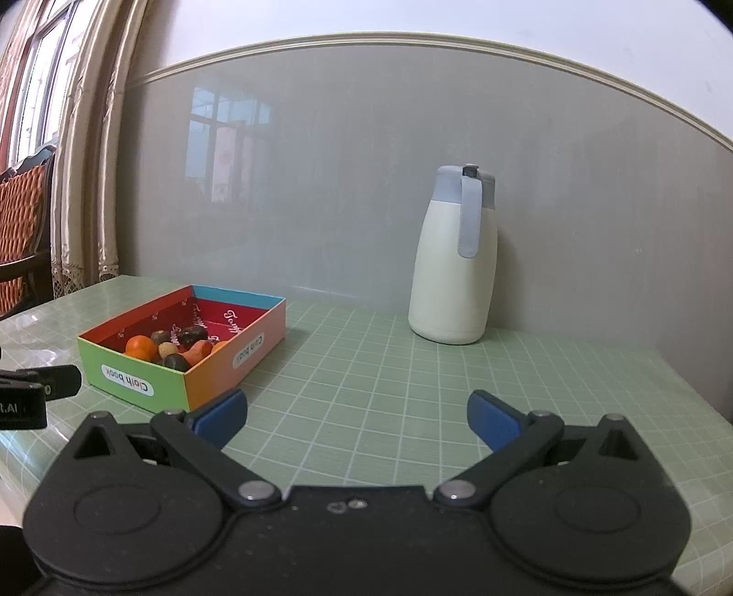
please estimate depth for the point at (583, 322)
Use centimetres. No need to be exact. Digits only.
56
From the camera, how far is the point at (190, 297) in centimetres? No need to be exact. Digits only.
49
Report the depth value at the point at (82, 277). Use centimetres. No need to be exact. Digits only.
67
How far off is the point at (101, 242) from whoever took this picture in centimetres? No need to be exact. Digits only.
68
